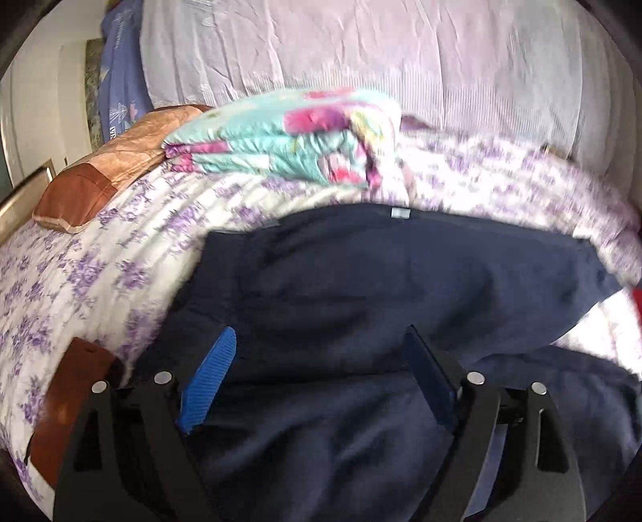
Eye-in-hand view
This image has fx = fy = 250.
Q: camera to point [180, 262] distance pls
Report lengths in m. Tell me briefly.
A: Maybe 0.23 m.
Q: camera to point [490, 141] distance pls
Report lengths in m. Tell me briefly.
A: Maybe 0.48 m.
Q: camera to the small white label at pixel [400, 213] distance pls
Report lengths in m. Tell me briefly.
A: Maybe 0.28 m.
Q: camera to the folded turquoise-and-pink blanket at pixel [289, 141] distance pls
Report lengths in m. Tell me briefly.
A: Maybe 0.34 m.
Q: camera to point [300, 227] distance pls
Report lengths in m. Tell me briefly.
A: Maybe 0.25 m.
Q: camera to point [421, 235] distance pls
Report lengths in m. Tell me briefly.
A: Maybe 0.25 m.
